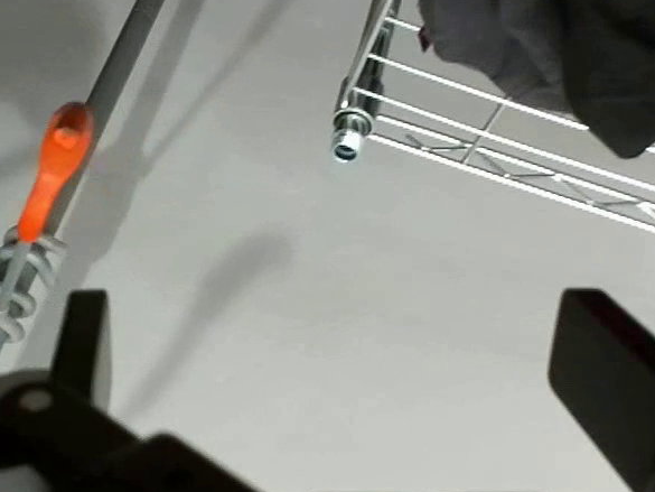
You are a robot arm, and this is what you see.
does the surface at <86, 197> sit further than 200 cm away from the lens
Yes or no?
No.
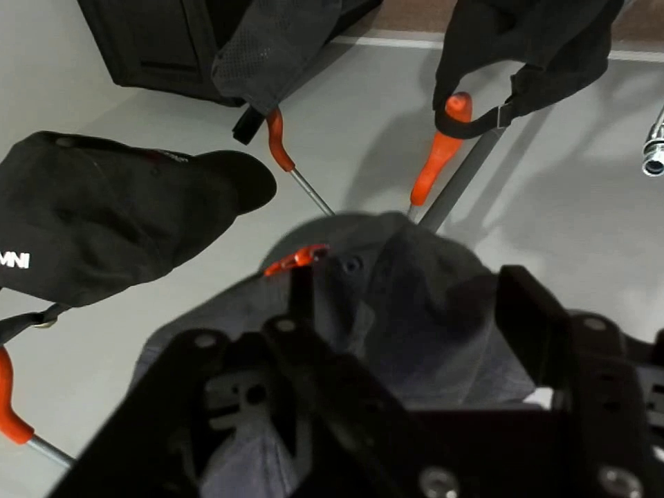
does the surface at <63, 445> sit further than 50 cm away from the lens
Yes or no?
Yes.
